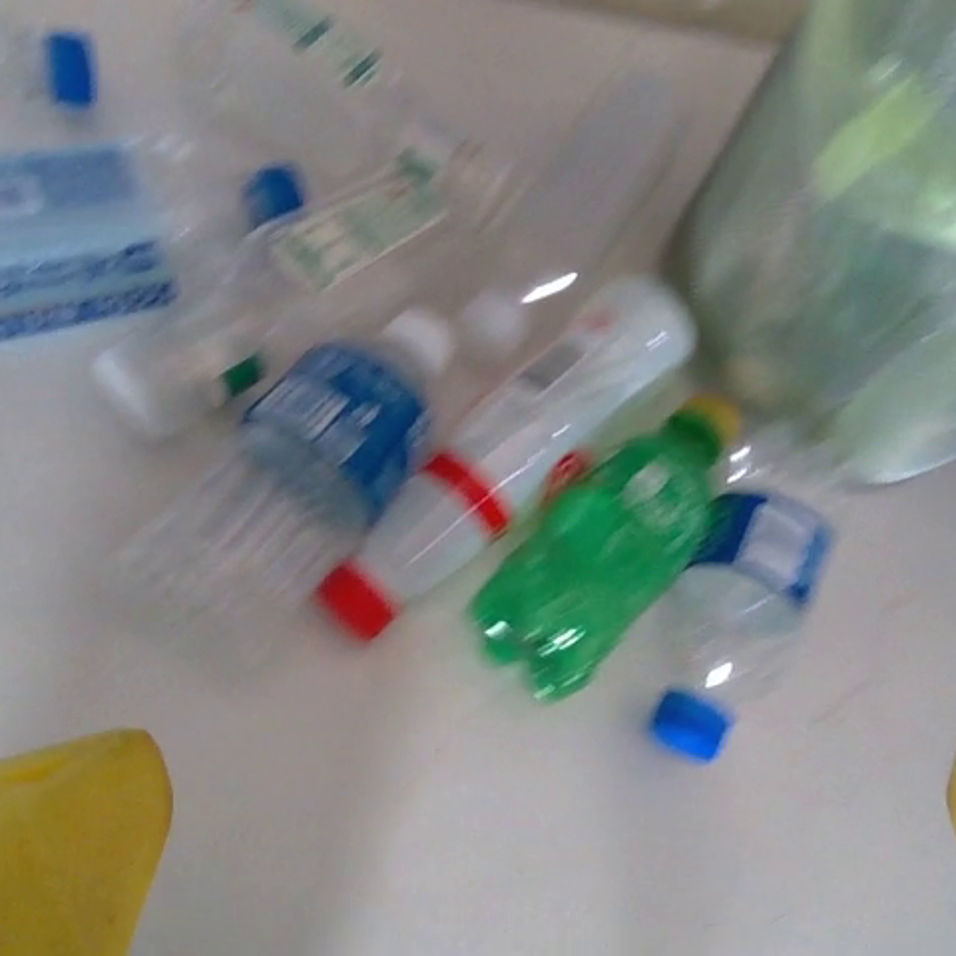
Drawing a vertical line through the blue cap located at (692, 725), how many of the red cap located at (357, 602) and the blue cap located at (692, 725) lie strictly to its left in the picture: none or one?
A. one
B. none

A.

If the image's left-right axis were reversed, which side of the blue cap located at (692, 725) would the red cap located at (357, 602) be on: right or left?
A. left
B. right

B.

